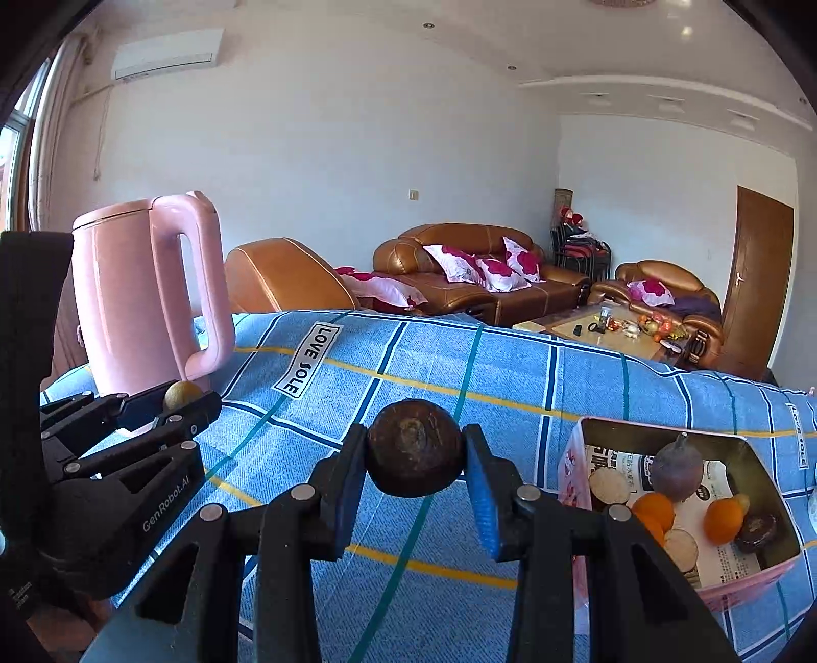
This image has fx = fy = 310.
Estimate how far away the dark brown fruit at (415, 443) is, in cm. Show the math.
True size ≈ 3.6 cm
Opposite edges: (414, 497), (417, 398)
Size in the image = sqrt((417 - 414)^2 + (497 - 398)^2) = 99 px
Distance = focal length * true size / size in the image = 310 * 3.6 / 99 = 11.3 cm
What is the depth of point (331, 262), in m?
2.286
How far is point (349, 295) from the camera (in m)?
1.025
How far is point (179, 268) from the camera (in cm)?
22.5
